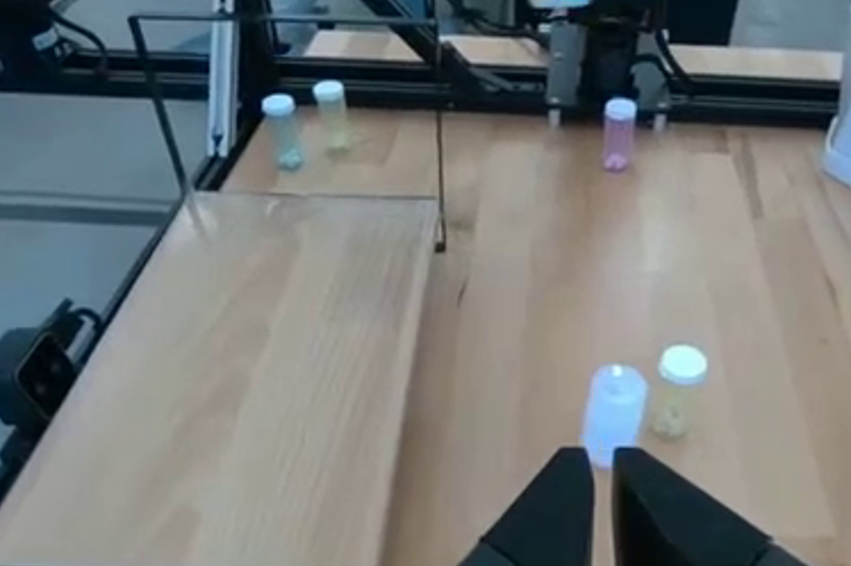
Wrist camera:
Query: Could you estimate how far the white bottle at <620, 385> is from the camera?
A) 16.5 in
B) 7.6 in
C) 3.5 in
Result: A
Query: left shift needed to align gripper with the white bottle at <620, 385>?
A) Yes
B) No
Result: B
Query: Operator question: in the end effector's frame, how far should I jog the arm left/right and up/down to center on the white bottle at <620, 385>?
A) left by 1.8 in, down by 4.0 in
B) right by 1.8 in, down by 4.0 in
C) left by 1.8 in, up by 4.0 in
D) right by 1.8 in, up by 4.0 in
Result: B
